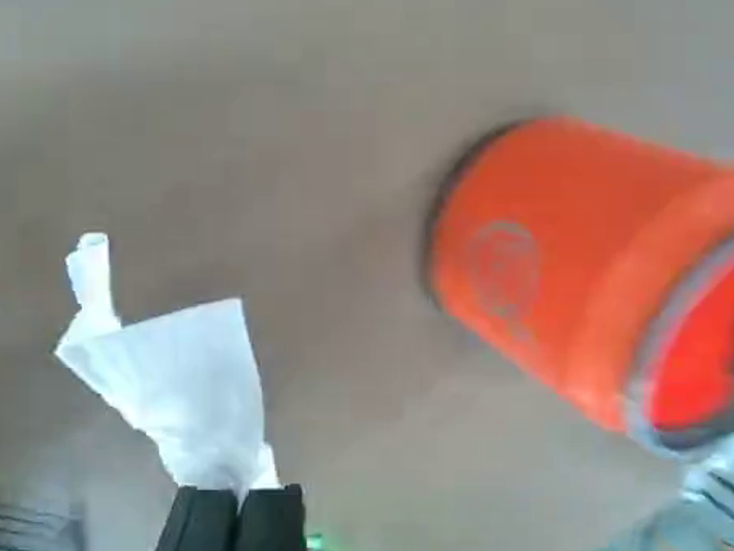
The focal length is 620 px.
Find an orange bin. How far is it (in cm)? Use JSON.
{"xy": [612, 259], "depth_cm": 34.8}
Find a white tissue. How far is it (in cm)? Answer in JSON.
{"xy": [175, 373], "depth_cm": 15.7}
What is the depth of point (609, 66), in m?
0.478
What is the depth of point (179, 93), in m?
0.379
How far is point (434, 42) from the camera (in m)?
0.419
